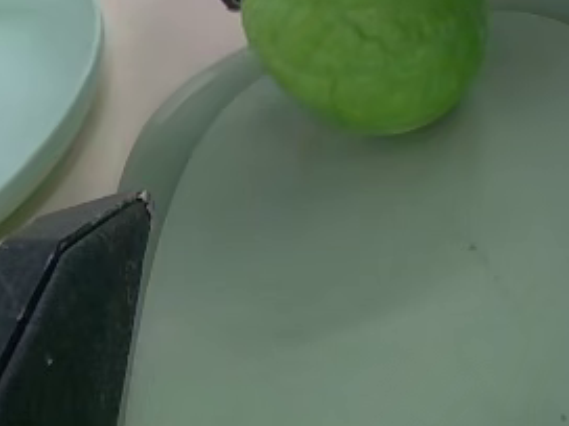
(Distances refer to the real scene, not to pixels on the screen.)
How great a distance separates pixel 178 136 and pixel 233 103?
23 mm

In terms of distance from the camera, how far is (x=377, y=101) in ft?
0.765

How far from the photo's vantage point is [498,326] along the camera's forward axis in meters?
0.212

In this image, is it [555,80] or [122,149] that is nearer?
[555,80]

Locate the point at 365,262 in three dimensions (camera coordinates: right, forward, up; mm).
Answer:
(23, 239, -14)

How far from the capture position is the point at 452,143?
0.252 metres

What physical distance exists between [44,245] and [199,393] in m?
0.160

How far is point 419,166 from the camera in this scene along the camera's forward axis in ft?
0.827

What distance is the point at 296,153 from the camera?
27.3 centimetres

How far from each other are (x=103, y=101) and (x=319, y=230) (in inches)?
4.91

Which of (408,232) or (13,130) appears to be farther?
(13,130)

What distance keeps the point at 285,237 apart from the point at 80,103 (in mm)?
105

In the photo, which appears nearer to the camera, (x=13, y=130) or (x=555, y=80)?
(x=555, y=80)

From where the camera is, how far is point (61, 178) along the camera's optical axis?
1.023 feet

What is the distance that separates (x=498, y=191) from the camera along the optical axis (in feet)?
0.776

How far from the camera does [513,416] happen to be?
0.647 ft

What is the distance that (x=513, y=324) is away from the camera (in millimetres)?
211

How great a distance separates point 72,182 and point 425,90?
0.140 metres

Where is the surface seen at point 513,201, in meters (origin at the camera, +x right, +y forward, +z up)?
(0.065, 0.232, 0.003)

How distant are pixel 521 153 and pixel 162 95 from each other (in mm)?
144

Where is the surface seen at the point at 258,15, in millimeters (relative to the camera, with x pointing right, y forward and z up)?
(-7, 231, 55)
